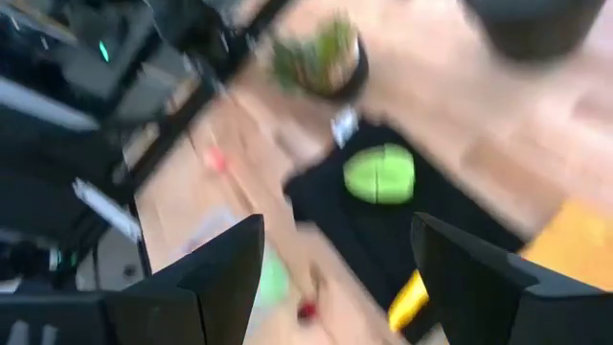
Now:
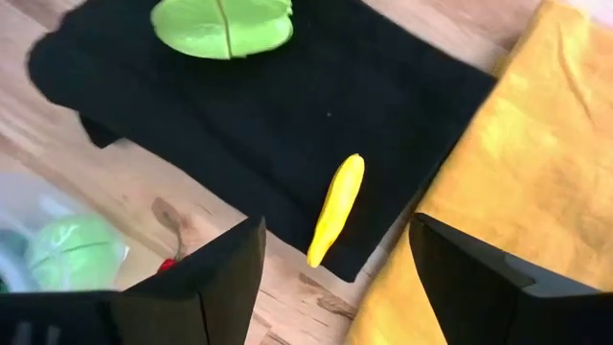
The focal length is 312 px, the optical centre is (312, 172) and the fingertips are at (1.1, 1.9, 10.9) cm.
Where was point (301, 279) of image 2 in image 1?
[383, 343]
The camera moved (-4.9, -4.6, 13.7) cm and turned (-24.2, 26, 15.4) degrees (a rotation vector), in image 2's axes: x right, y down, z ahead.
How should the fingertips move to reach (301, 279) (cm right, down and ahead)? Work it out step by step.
Same point in image 1: (383, 343)
Lens distortion: small
Corrected for the turn = (383, 343) rotated by (24.2, -26, -15.4) degrees = (260, 192)
Parallax in y = 192 - 279 = -87 px
Pixels from centre = 192 - 172 = 20 px
Depth = (focal length × move down - pixels from centre × move ahead) / parallax = (312 × (-4.6) - 20 × 13.7) / (-87) = (-1435.2 - 274) / (-87) = -1709.2 / (-87) = 19.6 cm
Right of the camera = (x - centre x) × depth / focal length = (301 - 312) × 19.6 / 312 = -0.7 cm
Down from the camera = (y - centre y) × depth / focal length = (279 - 172) × 19.6 / 312 = 6.7 cm
Offset = (right, down, depth) - fingertips = (-0.7, 6.7, 19.6) - (1.1, 1.9, 10.9) = (-1.8, 4.8, 8.7) cm
Would closing now pinch that exact spot? no
